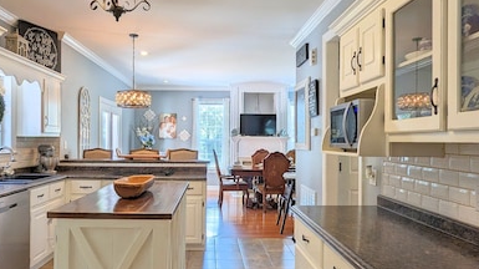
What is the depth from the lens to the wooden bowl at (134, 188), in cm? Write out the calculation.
Opposite edges: (113, 186), (155, 178)
Physical size across the line of sight ~ 28.0 cm
Size in the image = sqrt((155 - 113)**2 + (186 - 178)**2) = 43 px
Focal length ~ 370 px
Distance = focal length * physical size / size in the image = 370 * 28.0 / 43 = 240.9 cm
